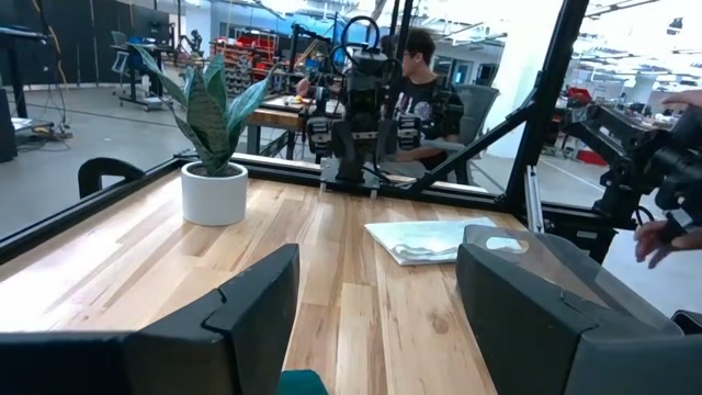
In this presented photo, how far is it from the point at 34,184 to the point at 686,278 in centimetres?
493.4

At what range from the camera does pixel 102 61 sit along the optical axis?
15.343ft

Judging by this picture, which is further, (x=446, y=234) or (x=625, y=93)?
(x=625, y=93)

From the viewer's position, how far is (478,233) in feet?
1.495

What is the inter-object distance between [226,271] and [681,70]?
543.8 centimetres

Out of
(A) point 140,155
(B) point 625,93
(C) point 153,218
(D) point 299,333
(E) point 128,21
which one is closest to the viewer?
(D) point 299,333

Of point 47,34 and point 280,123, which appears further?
point 47,34

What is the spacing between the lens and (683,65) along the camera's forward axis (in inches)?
155.14

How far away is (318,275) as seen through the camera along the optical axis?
44.7 centimetres

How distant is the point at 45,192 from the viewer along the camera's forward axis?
2462 mm

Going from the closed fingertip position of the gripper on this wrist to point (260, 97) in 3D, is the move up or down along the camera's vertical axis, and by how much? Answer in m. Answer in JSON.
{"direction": "up", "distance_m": 0.172}

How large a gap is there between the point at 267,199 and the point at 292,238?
0.533 feet

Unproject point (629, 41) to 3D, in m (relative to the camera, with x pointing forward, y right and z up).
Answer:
(4.124, 3.238, 1.875)

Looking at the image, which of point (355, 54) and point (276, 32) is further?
point (276, 32)

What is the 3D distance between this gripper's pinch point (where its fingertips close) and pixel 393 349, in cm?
26.8

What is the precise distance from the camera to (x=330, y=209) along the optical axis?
0.663 meters

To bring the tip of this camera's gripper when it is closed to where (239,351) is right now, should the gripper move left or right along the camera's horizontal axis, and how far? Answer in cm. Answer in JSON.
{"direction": "left", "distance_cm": 3.0}

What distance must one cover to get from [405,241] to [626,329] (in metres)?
0.479

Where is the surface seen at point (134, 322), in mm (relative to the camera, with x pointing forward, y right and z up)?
(328, -204, -113)

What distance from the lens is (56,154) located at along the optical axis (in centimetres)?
319.7

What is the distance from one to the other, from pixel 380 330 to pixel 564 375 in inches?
12.62

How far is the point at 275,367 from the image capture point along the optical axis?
0.083 metres

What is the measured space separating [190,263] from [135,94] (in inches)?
233.34

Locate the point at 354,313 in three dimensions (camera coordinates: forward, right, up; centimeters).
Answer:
(38.7, 0.2, -12.2)

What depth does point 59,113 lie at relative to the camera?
13.366ft

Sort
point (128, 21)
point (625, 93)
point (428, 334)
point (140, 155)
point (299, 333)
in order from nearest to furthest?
point (299, 333) < point (428, 334) < point (140, 155) < point (625, 93) < point (128, 21)

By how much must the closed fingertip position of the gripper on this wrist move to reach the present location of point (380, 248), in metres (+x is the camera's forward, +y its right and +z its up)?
(0.431, 0.031, -0.053)
